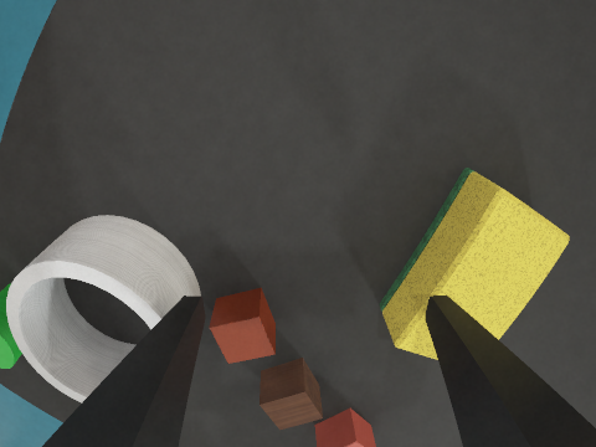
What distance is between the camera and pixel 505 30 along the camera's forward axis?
0.141 meters

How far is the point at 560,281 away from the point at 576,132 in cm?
9.7

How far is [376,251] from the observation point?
18.2cm

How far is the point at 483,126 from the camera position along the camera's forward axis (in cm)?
15.9

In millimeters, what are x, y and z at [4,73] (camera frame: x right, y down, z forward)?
(-797, -408, 735)

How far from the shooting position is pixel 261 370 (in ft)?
0.692

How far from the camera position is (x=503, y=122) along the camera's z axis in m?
0.158

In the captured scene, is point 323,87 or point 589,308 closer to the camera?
point 323,87

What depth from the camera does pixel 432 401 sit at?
0.233 m

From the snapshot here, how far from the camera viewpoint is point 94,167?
0.158m

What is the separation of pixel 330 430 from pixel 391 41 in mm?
230

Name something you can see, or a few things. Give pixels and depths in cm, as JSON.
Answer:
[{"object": "block", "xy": [243, 325], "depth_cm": 16.6}, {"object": "sponge", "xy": [473, 262], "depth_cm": 14.7}, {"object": "cube", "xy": [291, 394], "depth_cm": 18.5}]

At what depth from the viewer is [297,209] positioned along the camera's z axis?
172mm

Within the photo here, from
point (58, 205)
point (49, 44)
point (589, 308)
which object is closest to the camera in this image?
point (49, 44)

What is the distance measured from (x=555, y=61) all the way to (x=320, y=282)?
0.169 m

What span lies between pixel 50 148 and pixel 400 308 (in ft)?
0.621

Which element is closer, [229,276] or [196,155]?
[196,155]

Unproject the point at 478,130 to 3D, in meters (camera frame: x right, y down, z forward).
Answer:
(0.086, -0.044, 0.160)
